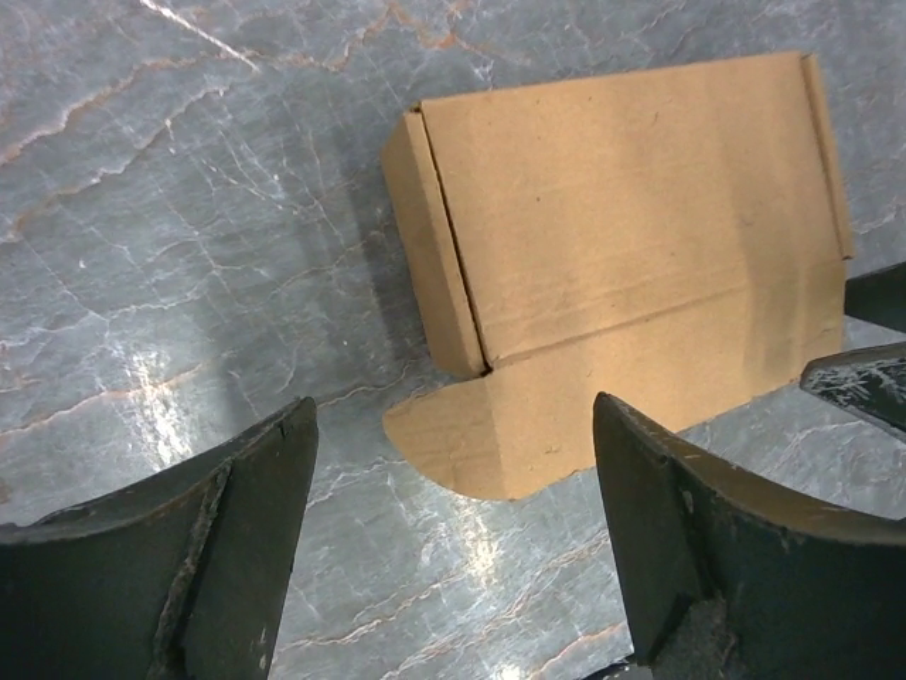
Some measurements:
(1) Ignoring left-right and up-down, how far ahead of the fingers along the approach axis is the cardboard located at (630, 234) (centimeters)?
Solution: 7.9
(2) Do we move right or left to line up with the cardboard located at (630, 234)?
Solution: right
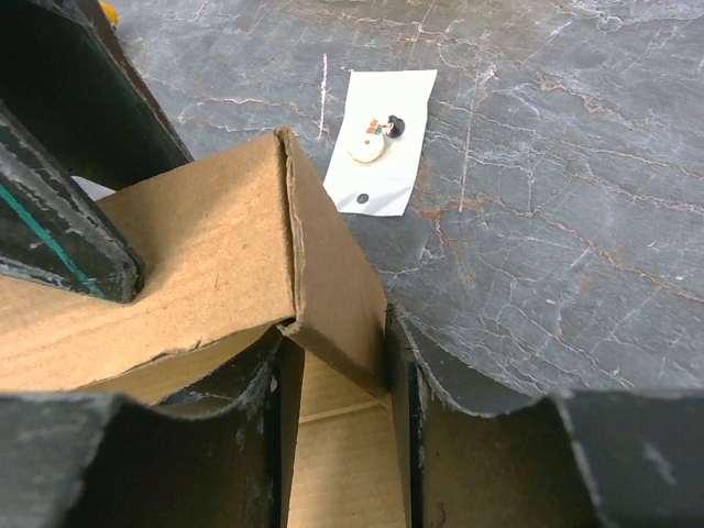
(3) Ignoring left-right and up-down, how far ahead of the fingers along the approach axis is the small white card located at (377, 187) (centimeters)?
Solution: 7.3
(4) Do we move right or left to line up with the cardboard located at (245, 244)?
Solution: left
